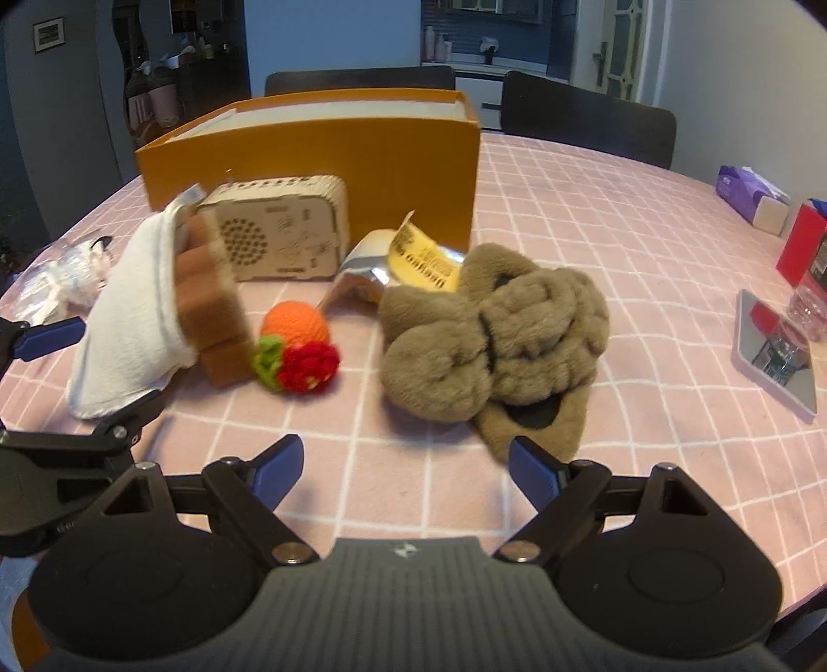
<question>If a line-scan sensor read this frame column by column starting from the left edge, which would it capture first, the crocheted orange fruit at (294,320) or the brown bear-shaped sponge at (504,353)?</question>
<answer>The crocheted orange fruit.</answer>
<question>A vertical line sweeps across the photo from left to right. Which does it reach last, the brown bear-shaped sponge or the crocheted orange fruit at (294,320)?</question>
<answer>The brown bear-shaped sponge.</answer>
